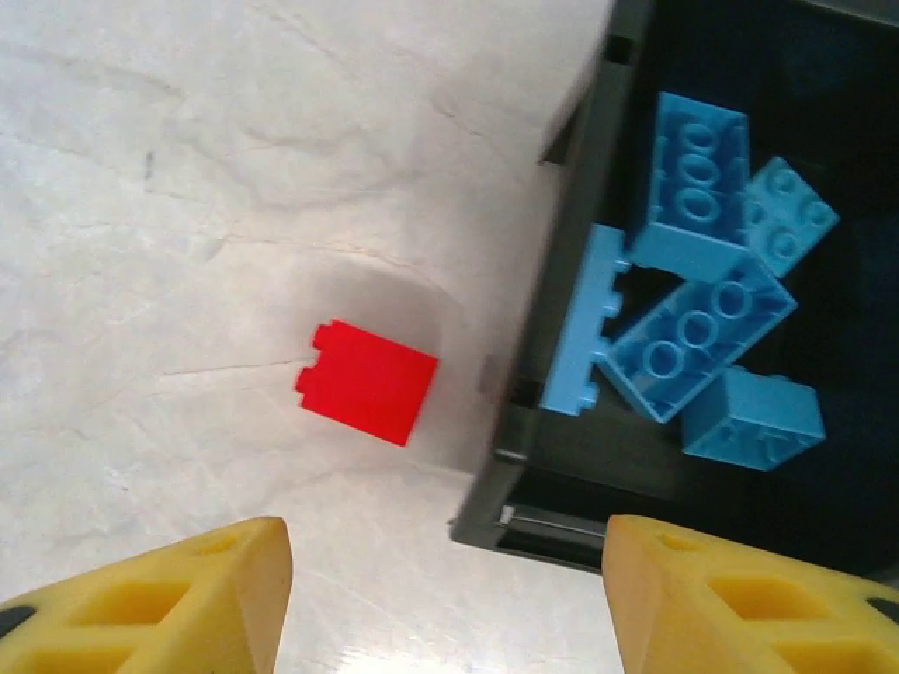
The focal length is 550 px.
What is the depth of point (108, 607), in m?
0.068
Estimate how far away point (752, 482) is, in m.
0.208
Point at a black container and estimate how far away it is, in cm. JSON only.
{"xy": [545, 318], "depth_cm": 13.7}
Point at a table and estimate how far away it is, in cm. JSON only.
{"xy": [169, 183], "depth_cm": 21.3}
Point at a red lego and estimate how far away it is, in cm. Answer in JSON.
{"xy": [367, 382], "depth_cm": 18.3}
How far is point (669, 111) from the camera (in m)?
0.189
